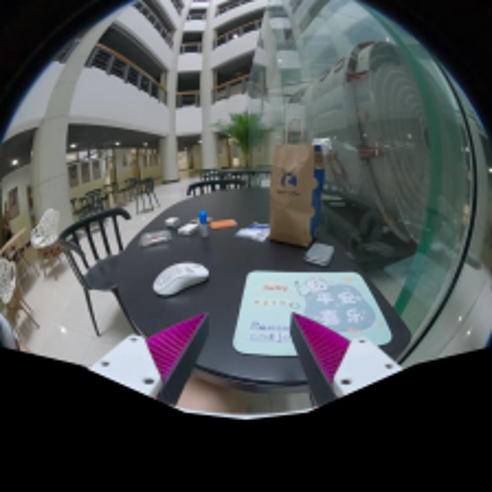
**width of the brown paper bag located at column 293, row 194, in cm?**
13.2 centimetres.

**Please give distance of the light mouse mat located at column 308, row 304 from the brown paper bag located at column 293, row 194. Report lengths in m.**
0.290 metres.

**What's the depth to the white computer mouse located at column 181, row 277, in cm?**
36.7 centimetres.

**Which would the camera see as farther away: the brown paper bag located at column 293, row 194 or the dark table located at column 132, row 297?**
The brown paper bag.

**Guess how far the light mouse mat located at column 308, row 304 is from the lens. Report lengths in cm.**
32.4 centimetres.

